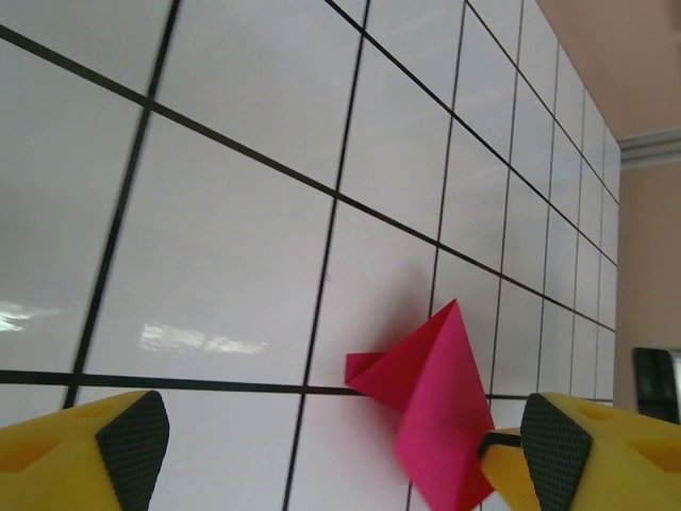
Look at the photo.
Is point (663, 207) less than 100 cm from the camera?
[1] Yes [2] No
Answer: 1
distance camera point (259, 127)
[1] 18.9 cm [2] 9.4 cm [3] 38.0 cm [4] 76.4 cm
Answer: 1
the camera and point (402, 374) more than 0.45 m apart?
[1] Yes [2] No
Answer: 2
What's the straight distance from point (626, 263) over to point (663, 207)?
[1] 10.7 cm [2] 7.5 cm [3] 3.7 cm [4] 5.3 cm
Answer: 1
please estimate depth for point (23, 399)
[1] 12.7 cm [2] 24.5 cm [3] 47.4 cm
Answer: 1
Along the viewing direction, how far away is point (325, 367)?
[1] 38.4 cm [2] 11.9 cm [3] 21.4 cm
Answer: 3
